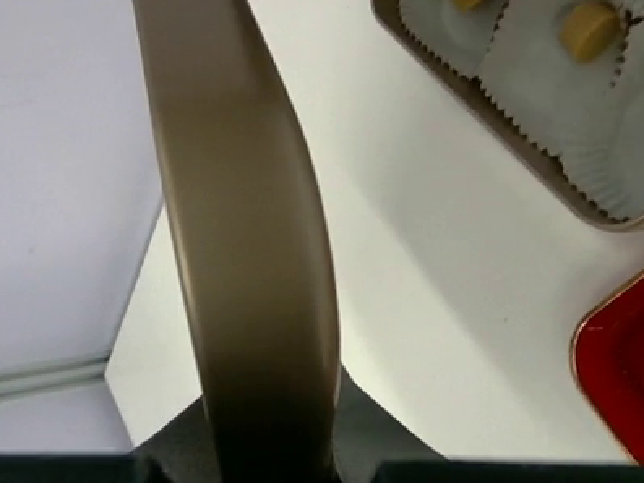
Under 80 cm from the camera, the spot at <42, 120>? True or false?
True

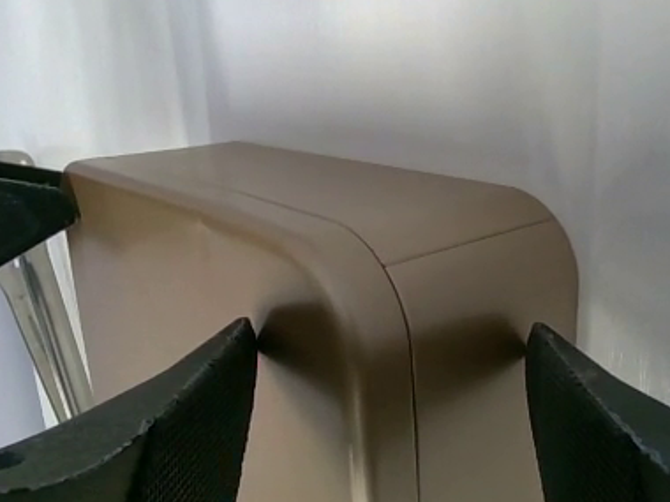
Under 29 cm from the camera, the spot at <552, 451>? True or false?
True

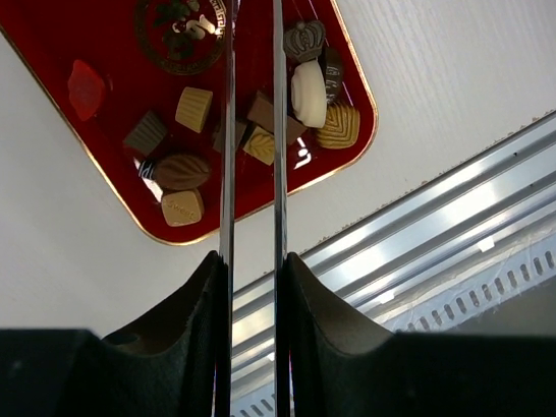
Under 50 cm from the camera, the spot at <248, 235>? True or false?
True

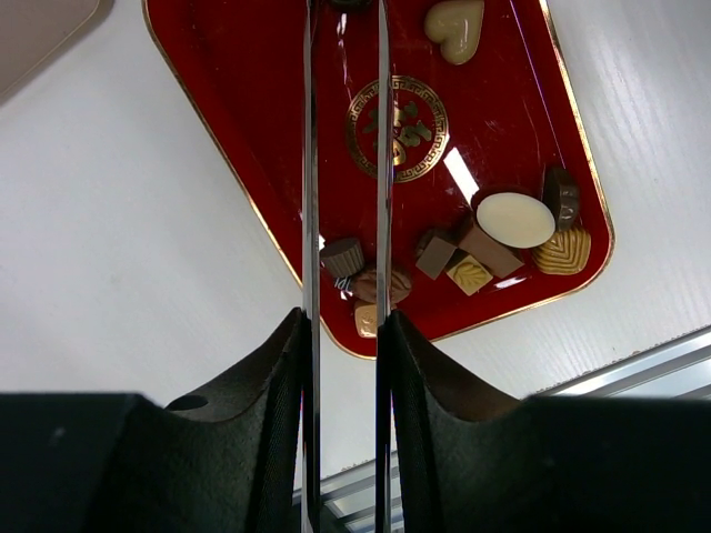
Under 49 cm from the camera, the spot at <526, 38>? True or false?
True

